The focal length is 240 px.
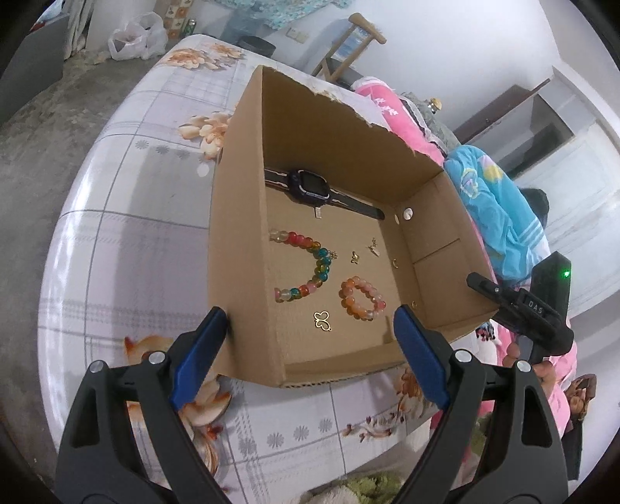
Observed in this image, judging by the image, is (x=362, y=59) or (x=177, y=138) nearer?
(x=177, y=138)

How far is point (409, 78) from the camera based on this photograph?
5.504ft

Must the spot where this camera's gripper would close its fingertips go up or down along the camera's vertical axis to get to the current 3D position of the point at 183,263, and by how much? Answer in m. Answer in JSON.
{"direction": "up", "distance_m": 0.022}

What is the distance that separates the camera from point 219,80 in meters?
0.294

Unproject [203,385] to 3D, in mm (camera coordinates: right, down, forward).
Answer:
(-77, 99, 136)

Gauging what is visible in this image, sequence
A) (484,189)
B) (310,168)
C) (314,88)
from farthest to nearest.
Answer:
1. (484,189)
2. (314,88)
3. (310,168)

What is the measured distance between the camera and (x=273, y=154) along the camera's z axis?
24.2 cm

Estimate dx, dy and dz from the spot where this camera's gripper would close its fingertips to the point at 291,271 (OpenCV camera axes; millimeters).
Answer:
(-19, -12, 87)

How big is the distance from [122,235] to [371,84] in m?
0.915

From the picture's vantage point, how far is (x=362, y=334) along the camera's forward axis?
228 mm

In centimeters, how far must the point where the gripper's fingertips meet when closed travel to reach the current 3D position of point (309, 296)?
8.6

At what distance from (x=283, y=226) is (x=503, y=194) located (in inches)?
34.49

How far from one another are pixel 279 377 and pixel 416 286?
28.7 cm

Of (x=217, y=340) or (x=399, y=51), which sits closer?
(x=217, y=340)

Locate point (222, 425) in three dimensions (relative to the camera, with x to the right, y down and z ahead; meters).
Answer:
(-0.065, 0.130, 0.127)

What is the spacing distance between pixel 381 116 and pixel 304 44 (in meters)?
1.524

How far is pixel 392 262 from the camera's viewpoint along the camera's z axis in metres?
0.305

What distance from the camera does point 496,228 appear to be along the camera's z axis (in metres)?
0.589

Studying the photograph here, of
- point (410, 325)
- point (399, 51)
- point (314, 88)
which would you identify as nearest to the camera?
point (410, 325)

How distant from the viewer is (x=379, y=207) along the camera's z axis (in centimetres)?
34.0

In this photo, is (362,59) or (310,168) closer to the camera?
(310,168)

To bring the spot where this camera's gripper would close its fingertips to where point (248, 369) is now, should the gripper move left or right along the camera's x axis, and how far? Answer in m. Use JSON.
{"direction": "left", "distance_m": 0.027}

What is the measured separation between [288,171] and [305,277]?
0.406 ft

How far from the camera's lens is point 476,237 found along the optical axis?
0.254 meters

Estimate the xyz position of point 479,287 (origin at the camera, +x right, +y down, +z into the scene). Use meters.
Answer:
(0.189, 0.046, 0.217)

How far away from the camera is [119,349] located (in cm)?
10.9

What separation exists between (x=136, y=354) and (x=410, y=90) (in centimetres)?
256.4
